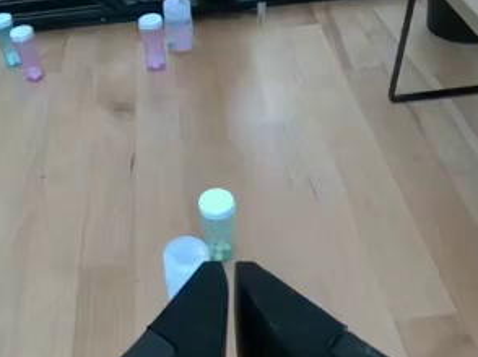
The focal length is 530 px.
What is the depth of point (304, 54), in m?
0.633
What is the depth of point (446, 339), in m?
0.366
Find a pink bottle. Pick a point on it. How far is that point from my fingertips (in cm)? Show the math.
Where the fingertips would meet: pixel (231, 284), depth: about 10.9 cm
Pink bottle: pixel (152, 21), depth: about 60.1 cm
Ahead = object depth - fingertip depth = 60.1 - 10.9 = 49.2 cm
Right of the fingertips: about -4.3 cm
Down from the fingertips: about -21.8 cm
Straight-line distance = sqrt(ahead^2 + right^2 + down^2) = sqrt(49.2^2 + (-4.3)^2 + (-21.8)^2) = 54.0 cm
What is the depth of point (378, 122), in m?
0.535
